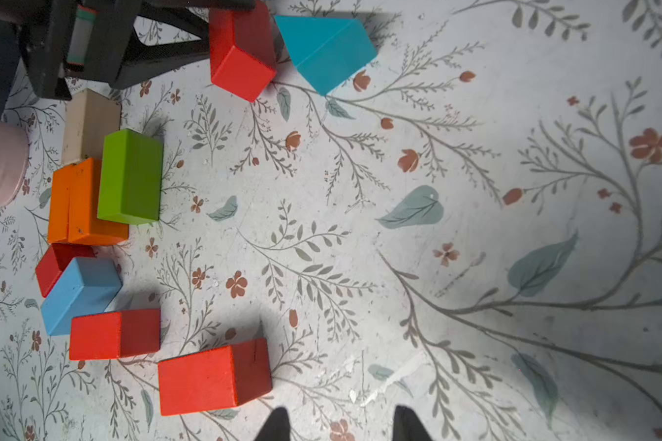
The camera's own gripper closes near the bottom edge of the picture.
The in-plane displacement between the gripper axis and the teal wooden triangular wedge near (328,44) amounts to 10 mm left and 95 mm up.
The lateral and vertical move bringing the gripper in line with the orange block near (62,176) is 236 mm left and 9 mm up.
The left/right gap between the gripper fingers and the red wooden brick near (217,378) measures 68 mm left.
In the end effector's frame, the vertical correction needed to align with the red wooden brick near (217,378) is 52 mm down.
